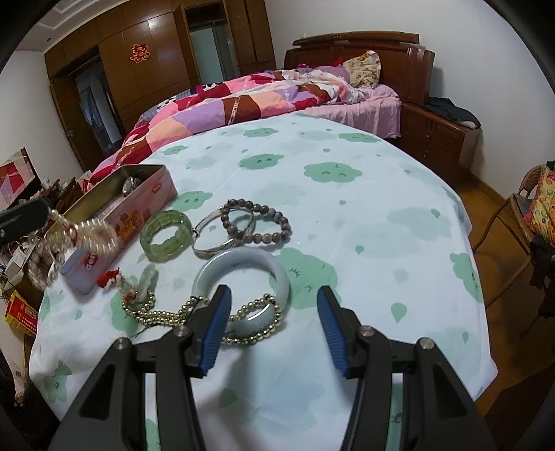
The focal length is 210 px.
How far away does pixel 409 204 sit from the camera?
7.11 inches

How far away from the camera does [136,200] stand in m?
0.22

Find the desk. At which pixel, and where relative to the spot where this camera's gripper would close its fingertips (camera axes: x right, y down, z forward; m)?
[347, 225], offset (0.068, -0.047, 0.054)

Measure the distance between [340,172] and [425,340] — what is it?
218 millimetres

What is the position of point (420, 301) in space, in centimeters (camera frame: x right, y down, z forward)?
(10.3, 4.4, 11.5)

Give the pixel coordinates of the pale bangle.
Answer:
(242,263)

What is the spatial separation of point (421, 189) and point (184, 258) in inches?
10.46

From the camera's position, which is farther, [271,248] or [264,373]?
[271,248]

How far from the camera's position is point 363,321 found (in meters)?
0.12

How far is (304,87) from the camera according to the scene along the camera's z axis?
3.499ft

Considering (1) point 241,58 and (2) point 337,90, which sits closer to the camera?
(2) point 337,90

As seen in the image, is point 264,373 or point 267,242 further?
point 267,242

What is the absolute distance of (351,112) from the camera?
1.02 meters

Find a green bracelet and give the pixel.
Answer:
[167,236]

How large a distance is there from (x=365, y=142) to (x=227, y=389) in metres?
0.35

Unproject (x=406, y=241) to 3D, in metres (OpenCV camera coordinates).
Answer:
(0.114, 0.004, 0.154)

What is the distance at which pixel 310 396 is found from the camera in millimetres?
93

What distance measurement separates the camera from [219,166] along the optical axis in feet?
1.03

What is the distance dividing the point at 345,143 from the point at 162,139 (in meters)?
0.85

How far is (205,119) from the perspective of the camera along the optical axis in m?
0.85

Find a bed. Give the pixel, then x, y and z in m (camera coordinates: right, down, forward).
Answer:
(259, 93), at (-0.060, -0.787, 0.979)
